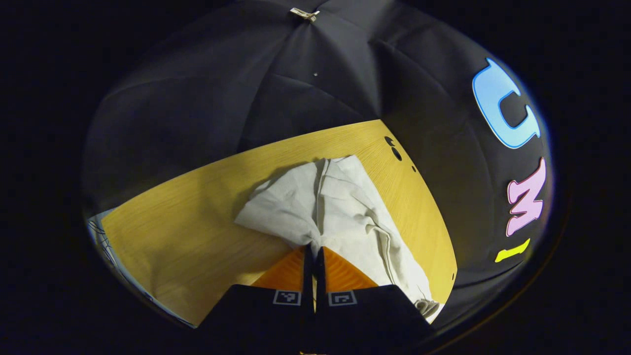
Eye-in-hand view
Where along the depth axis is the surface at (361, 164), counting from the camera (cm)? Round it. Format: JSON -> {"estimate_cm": 25}
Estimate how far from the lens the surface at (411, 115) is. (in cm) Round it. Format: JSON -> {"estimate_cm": 42}
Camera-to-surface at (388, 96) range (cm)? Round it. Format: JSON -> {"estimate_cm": 44}
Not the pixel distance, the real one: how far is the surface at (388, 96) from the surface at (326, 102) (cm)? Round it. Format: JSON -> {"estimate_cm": 23}
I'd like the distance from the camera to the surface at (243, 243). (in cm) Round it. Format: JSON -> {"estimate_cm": 11}
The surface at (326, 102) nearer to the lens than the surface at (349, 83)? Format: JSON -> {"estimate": false}
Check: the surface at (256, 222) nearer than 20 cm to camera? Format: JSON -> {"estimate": true}
